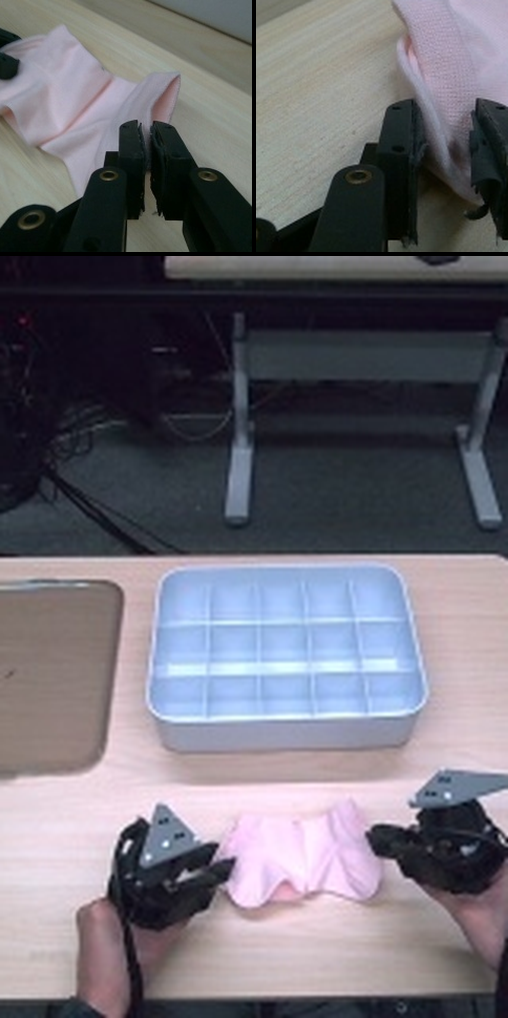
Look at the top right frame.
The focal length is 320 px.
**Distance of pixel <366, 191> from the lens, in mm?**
Around 62 millimeters

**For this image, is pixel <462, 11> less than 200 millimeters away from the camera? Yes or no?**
Yes

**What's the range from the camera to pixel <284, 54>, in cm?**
Around 13.7 centimeters

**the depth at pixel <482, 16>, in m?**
Around 0.120 meters

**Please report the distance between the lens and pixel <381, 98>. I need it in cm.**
Around 12.6 centimeters

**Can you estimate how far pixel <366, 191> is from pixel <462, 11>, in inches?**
Around 3.4 inches

